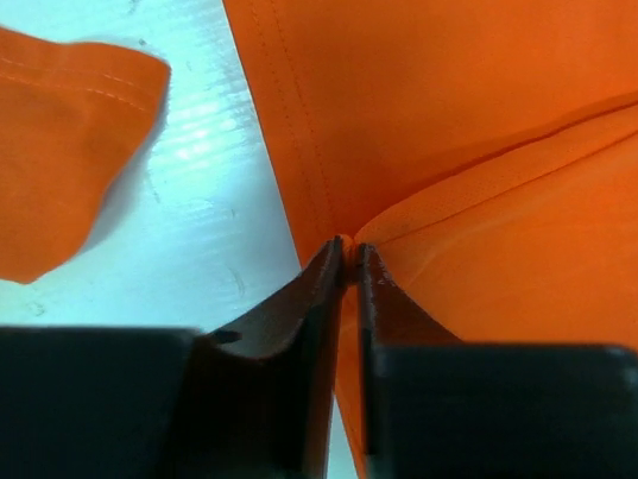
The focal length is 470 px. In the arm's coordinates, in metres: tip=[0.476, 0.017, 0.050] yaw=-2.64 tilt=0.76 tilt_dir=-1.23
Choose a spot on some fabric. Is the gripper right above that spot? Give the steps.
Fabric: at (74, 106)
Spot straight below the gripper: (342, 232)
Offset right in the image ≈ -0.086 m
Offset up in the image ≈ 0.046 m
Image right, in the arm's axes = (cos(yaw), sin(yaw)) = (cos(-2.64), sin(-2.64)) = (-0.877, -0.481)
Image up, in the arm's axes = (-sin(yaw), cos(yaw)) = (0.481, -0.877)
Move = offset right × image right + offset up × image up = -0.086 × (-0.877, -0.481) + 0.046 × (0.481, -0.877) = (0.098, 0.001) m
Goal = tip + move = (0.476, 0.017) + (0.098, 0.001) = (0.574, 0.018) m
Length of the move = √(0.098² + 0.001²) = 0.098 m
Lined up (within 0.02 m)? 0.098 ≥ 0.02, so no
